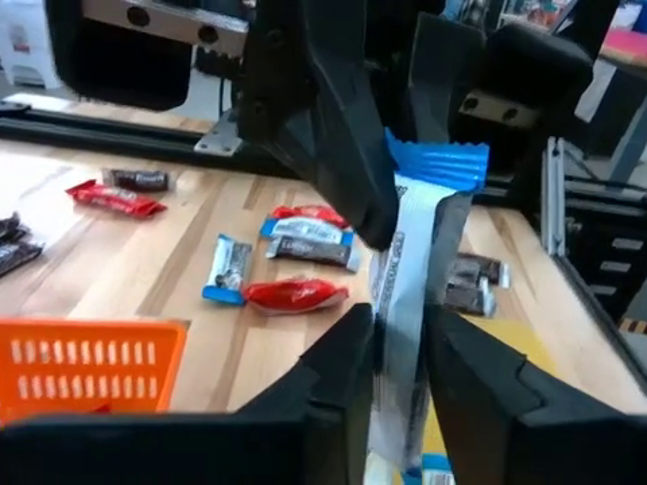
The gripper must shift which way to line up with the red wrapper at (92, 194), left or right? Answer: Left.
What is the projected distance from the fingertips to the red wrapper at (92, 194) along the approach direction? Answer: ~340 millimeters.
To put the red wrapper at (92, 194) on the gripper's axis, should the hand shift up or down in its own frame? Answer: Down.
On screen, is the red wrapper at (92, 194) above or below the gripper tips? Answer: Above.
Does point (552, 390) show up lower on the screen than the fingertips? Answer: Yes.
